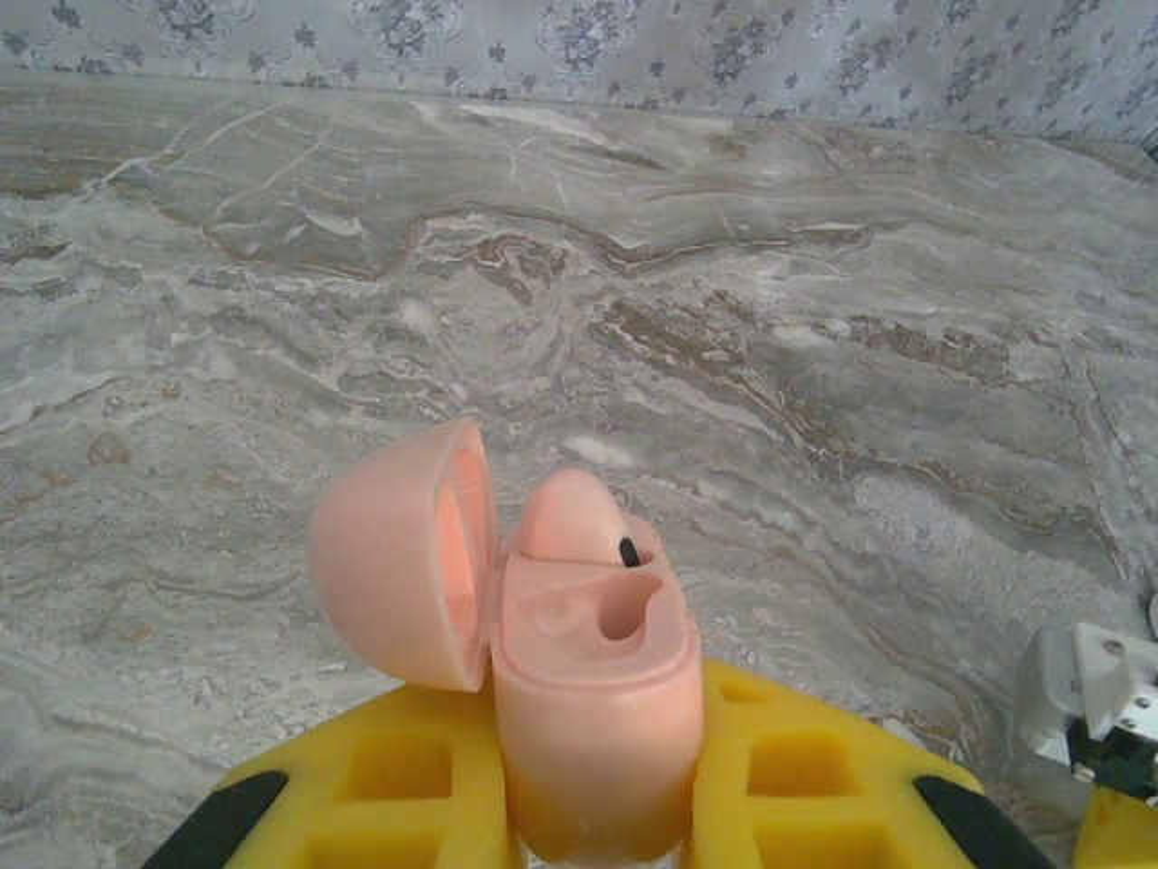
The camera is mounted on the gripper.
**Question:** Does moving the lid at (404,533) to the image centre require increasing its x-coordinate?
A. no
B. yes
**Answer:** B. yes

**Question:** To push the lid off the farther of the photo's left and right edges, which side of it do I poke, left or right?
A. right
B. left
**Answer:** B. left

